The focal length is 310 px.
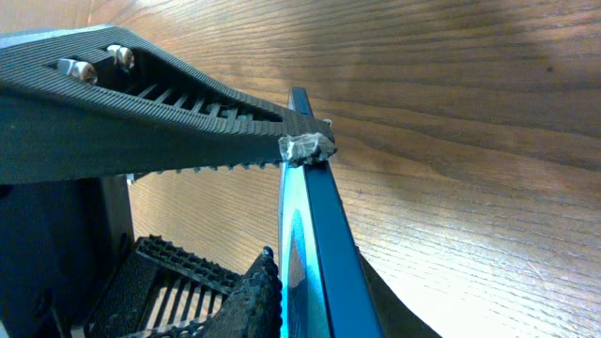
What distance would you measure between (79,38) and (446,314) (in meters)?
0.196

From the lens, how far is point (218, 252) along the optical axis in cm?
29.8

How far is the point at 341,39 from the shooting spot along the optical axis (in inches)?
9.15

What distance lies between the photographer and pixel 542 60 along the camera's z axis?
151 mm

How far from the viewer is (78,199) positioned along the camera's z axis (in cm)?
10.3

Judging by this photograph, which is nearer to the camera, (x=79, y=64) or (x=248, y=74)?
(x=79, y=64)

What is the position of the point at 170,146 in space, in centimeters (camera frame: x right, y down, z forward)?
(-2.6, -0.4, 6.2)

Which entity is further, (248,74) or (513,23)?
(248,74)

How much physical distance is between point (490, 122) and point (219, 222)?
0.797 ft

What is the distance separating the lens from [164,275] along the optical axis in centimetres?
13.7

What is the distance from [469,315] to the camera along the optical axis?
15.7 centimetres

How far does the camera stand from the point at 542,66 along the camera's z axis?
150mm

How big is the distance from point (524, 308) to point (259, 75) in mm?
257

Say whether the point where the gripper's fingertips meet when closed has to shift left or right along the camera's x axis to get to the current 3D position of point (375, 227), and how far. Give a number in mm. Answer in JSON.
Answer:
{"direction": "right", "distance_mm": 50}

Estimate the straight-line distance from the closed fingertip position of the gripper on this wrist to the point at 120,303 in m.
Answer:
0.078

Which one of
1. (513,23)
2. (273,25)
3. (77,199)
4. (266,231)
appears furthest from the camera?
(273,25)

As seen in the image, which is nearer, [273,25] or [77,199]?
[77,199]

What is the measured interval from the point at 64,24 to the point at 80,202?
0.831m

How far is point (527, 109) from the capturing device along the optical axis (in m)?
0.152

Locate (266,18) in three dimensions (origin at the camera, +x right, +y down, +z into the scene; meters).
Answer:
(-0.031, -0.145, 0.295)

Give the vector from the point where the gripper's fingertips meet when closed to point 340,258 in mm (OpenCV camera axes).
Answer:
(9, -17, -34)

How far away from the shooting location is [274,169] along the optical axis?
262 millimetres

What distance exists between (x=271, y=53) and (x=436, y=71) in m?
0.154

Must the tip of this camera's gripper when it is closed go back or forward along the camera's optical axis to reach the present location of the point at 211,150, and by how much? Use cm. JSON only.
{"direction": "back", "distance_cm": 2.8}

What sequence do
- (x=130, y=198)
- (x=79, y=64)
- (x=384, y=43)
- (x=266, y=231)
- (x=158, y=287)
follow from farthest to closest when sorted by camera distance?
1. (x=130, y=198)
2. (x=266, y=231)
3. (x=384, y=43)
4. (x=158, y=287)
5. (x=79, y=64)

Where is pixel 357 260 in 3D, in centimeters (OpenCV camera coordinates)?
(1.2, 1.9, 6.1)

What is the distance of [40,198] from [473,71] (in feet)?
0.658
